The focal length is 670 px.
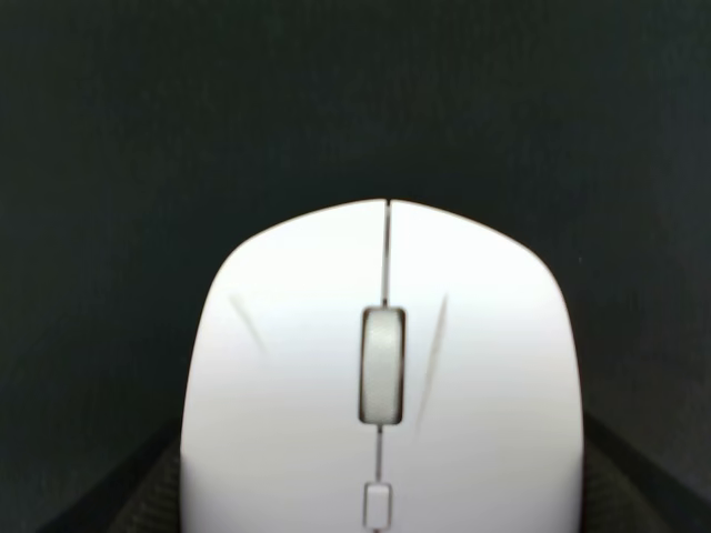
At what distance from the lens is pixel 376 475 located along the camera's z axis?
8.8 centimetres

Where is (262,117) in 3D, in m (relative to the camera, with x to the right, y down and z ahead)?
(-0.017, -0.027, 0.117)

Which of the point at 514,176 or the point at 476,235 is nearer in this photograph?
the point at 476,235

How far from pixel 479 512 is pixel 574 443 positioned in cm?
1.6

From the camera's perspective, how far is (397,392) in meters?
0.090

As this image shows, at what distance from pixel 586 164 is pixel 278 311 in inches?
2.57

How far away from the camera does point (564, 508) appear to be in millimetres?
90

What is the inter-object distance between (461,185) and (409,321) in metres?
0.039

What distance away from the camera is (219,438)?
0.296ft

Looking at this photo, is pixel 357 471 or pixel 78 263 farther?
pixel 78 263

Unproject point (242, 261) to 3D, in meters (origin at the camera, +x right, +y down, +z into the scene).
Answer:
(-0.017, -0.001, 0.094)

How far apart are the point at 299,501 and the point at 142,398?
48 mm

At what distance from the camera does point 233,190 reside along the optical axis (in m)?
0.119

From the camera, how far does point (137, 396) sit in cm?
12.3

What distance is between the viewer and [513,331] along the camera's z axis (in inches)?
3.60

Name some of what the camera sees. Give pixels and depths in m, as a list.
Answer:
- mouse (383, 368): 0.090 m

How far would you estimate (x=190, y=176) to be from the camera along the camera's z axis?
0.118 m
